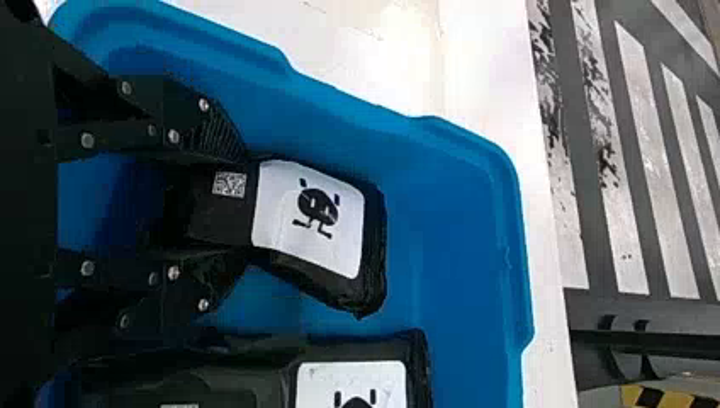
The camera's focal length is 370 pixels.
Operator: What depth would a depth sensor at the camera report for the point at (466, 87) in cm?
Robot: Approximately 33.5 cm
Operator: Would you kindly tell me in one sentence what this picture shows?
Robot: A black two-fingered gripper is reaching into a blue plastic bin that holds two black packets with white labels bearing a cartoon-like black figure.
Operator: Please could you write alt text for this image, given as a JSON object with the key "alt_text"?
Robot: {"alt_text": "Black gripper fingers on either side of a black packet with a white label in a blue bin, with another similar packet nearby."}
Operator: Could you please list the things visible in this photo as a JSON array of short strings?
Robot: ["black gripper fingers", "blue plastic bin", "black packet with a white label", "second black packet with a white label, partly out of view", "white surface", "dark and white striped area", "yellow and black patterned marking"]
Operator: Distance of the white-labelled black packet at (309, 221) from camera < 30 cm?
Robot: Yep
